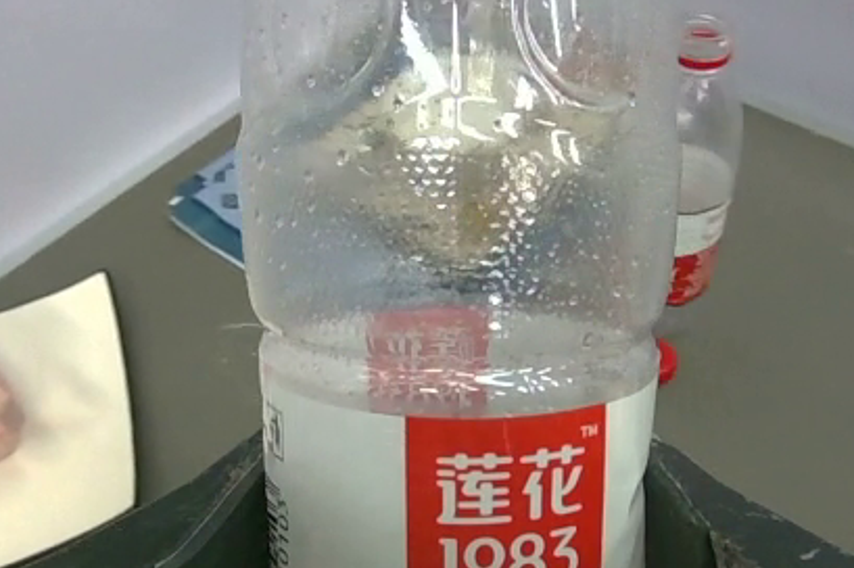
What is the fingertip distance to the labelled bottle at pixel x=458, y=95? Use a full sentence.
The gap between the jaw tips and the labelled bottle at pixel x=458, y=95 is about 7.9 cm.
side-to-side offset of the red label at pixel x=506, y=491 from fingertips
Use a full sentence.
The left-right offset of the red label at pixel x=506, y=491 with respect to the end effector is 0.5 cm right.
